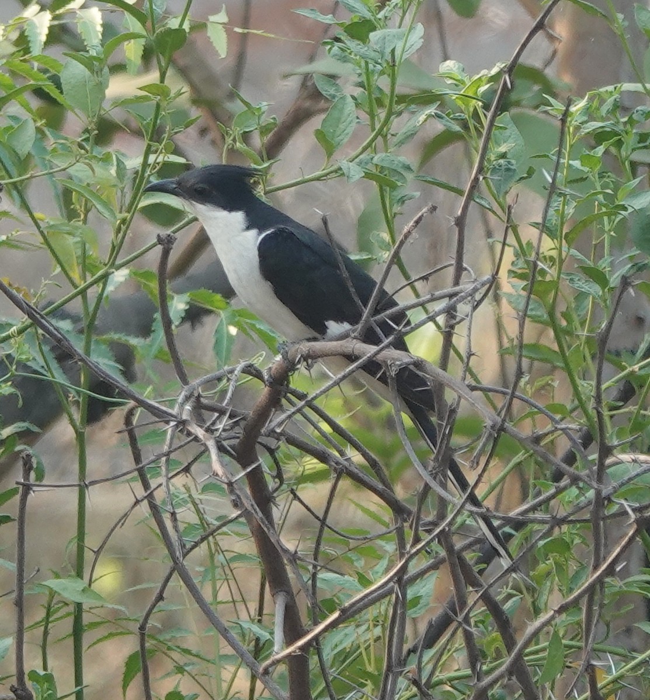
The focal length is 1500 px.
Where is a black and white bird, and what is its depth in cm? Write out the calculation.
Location: (304, 288)
Edge pixels: (192, 171), (511, 560)
Size in pixels = √((511 − 192)² + (560 − 171)²) = 503 px
Physical size ≈ 30.0 cm
Depth = focal length × physical size ÷ size in pixels = 1500 × 30.0 ÷ 503 = 89.5 cm
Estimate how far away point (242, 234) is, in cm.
90.3
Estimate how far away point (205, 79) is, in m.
1.142
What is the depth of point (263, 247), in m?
0.888
